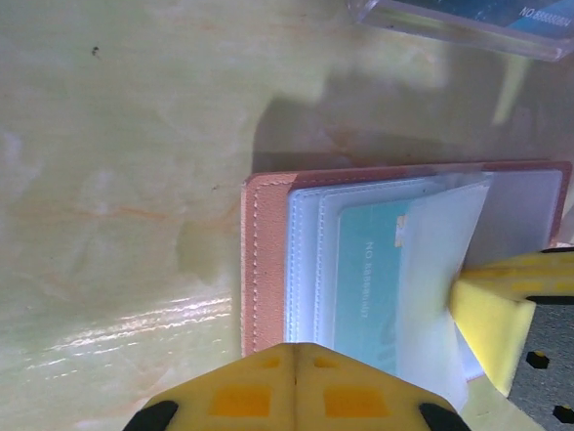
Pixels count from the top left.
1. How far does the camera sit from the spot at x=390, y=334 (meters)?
~0.138 m
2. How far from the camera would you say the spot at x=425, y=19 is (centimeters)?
~12.3 cm
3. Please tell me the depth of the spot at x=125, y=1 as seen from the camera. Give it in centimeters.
~9.0 cm
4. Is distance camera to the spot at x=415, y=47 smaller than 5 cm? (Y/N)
N
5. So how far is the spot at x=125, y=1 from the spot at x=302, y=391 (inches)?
~3.7 in
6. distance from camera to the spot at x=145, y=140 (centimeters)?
~9.9 cm
